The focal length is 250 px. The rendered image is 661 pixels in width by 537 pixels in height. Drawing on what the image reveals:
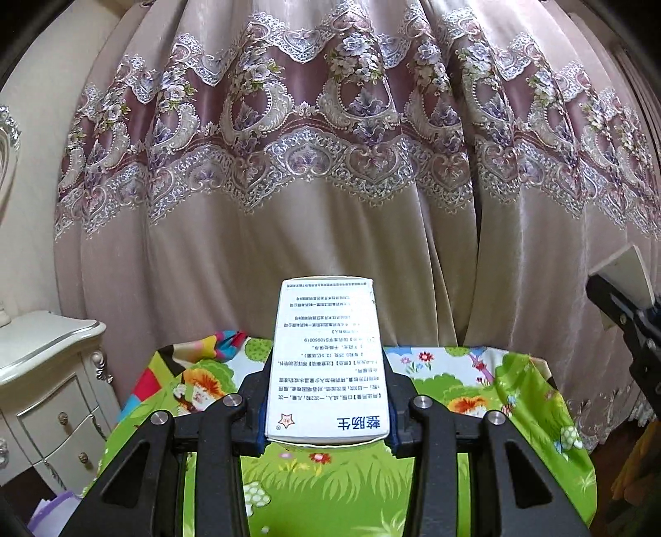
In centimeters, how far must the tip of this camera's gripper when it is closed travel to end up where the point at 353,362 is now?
4.8

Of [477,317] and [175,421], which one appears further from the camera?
[477,317]

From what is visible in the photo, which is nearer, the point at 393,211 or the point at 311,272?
the point at 393,211

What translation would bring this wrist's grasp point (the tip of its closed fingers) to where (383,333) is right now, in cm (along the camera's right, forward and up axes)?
(16.1, 56.0, -10.0)

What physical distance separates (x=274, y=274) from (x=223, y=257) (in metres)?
0.165

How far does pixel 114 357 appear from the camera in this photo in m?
0.533

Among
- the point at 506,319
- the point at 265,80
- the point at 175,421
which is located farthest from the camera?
the point at 506,319

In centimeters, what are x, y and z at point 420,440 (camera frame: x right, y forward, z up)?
(2.9, 6.3, -4.7)

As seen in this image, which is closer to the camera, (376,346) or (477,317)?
(376,346)

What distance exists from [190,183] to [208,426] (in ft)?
2.247

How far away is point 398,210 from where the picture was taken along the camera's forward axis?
0.552 meters

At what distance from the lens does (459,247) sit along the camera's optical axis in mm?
573

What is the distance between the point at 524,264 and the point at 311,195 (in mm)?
605

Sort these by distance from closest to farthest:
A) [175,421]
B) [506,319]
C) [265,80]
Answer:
[175,421] < [265,80] < [506,319]

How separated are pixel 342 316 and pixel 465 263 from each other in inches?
23.82

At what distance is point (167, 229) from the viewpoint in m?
0.549

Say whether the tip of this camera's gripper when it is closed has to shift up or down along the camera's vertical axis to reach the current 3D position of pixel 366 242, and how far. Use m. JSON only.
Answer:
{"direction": "up", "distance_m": 0.136}

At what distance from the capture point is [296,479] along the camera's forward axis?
1.011ft

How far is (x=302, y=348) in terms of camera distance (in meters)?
0.089

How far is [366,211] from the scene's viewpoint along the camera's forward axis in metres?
0.567

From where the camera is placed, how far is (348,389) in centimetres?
7.8

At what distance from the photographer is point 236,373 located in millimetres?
612

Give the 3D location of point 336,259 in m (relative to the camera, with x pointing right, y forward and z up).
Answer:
(0.025, 0.623, 0.062)

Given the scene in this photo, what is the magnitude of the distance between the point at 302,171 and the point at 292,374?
571 mm

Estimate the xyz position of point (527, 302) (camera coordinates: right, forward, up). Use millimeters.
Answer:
(584, 565, -52)

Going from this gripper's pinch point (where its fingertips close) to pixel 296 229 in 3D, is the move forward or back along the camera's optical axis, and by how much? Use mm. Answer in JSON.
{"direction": "forward", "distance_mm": 456}

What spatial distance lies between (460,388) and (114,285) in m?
0.976
